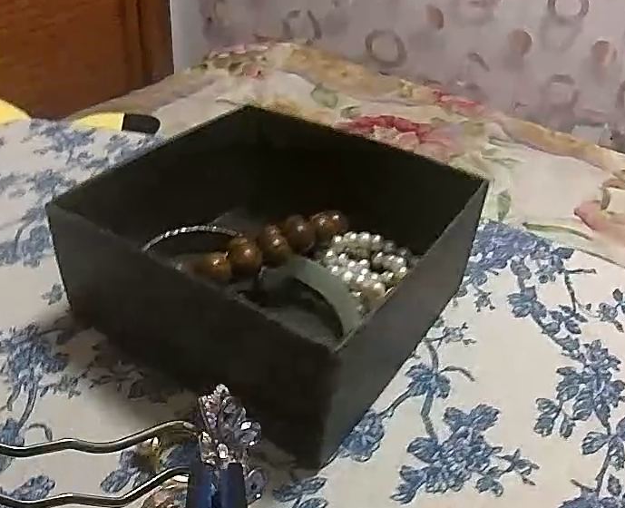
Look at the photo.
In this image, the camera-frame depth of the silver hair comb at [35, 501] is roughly 151 millimeters.
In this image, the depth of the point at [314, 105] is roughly 1223 millimeters.
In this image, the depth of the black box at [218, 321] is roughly 162 millimeters.
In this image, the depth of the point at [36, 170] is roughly 339 millimeters.
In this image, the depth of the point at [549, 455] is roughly 184 millimeters.
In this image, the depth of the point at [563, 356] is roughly 228 millimeters.
